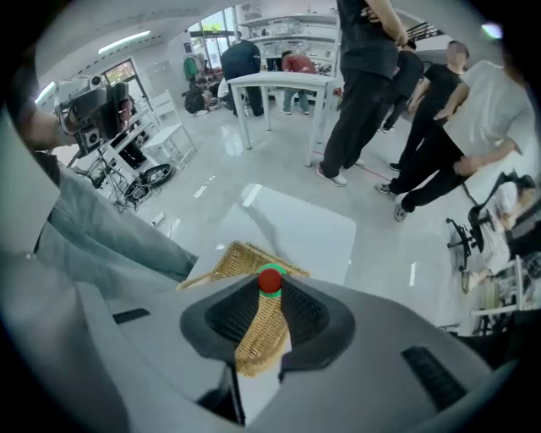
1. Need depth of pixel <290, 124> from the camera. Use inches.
64.5 in
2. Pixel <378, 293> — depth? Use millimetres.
649 mm
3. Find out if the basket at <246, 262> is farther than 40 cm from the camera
no
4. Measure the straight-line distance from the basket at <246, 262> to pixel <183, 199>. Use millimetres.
1249 mm
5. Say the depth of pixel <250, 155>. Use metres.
1.331 m
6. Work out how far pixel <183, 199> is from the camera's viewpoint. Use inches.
44.2 in
